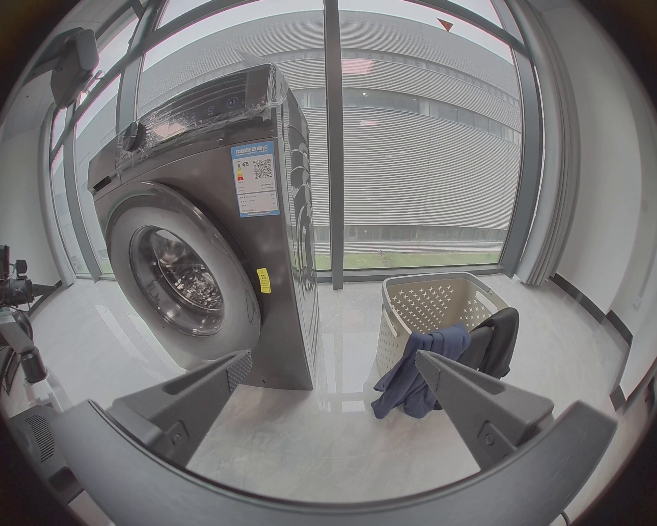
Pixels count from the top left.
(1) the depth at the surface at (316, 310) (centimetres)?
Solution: About 66.6 cm.
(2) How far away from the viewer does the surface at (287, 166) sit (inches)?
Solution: It's 10.4 in away.
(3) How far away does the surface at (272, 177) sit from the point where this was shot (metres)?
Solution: Around 0.235 m.
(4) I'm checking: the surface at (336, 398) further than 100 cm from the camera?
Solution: nope
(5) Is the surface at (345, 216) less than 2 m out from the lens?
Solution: yep
